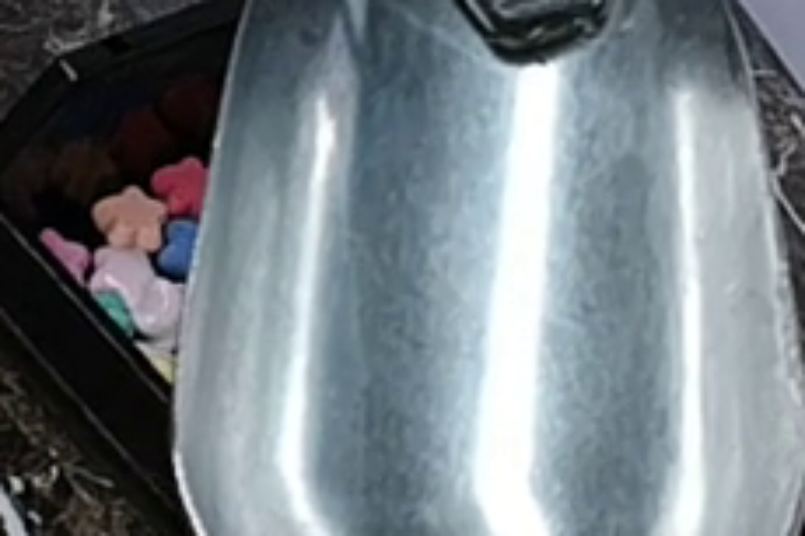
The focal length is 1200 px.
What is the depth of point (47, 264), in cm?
29.1
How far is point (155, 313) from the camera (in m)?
0.334
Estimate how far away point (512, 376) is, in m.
0.129
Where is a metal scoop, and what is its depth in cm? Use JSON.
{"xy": [491, 394], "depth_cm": 12.8}
